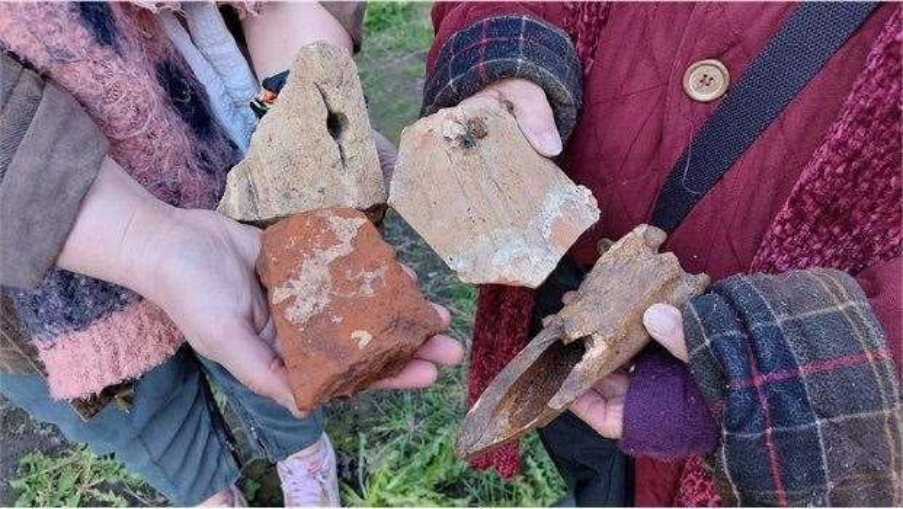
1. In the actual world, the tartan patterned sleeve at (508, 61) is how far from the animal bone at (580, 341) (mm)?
171 mm
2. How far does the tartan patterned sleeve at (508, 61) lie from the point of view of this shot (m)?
0.698 m
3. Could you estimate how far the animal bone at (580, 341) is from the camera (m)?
0.703 m
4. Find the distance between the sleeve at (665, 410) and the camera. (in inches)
25.6 in
